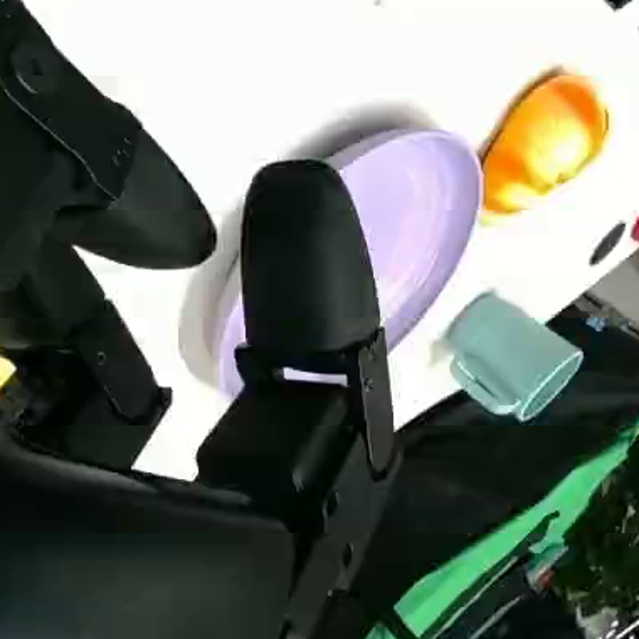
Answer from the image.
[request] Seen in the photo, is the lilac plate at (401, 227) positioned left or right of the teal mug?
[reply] left
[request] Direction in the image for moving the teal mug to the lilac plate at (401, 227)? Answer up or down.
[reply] up
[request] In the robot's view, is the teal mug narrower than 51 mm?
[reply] Nope
